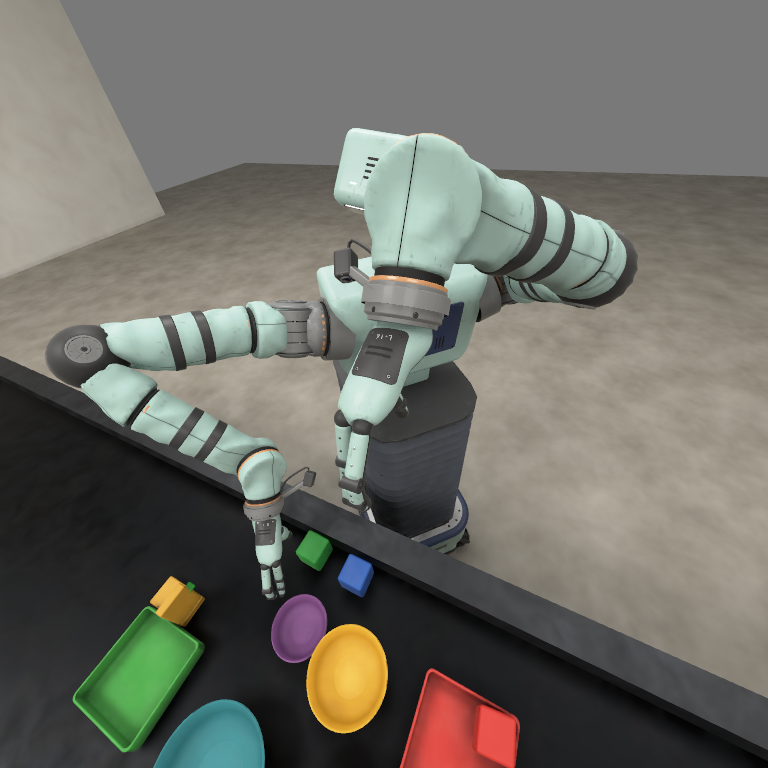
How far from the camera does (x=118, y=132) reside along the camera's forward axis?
14.636 feet

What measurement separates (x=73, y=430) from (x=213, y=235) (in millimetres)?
4270

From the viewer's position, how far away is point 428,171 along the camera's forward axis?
200 mm

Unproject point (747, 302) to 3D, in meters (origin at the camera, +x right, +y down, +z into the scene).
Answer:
(2.794, -0.626, 2.521)

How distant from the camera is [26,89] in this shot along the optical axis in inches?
143.31

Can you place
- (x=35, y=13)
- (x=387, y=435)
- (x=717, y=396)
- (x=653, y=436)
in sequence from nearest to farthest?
(x=387, y=435), (x=653, y=436), (x=717, y=396), (x=35, y=13)

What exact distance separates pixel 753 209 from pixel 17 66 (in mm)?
8380

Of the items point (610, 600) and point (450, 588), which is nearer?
point (450, 588)

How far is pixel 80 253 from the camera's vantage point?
425.4 centimetres

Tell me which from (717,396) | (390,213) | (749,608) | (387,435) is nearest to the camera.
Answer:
(390,213)

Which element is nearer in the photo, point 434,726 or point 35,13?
point 434,726

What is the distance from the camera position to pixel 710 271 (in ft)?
9.466

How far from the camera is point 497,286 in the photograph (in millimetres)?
658

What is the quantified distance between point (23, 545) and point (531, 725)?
1.064 metres

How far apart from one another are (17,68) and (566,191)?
6.743m

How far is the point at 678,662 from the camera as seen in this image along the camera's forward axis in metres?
0.488

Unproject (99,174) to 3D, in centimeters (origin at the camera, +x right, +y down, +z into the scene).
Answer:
(-381.0, -280.6, 439.2)

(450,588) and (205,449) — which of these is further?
(450,588)

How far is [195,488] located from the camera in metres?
0.807

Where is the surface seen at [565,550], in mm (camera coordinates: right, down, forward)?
(755, 693, 1364)

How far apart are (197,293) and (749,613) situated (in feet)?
13.572

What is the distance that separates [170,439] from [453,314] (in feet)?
1.755

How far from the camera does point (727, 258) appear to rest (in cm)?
303.1
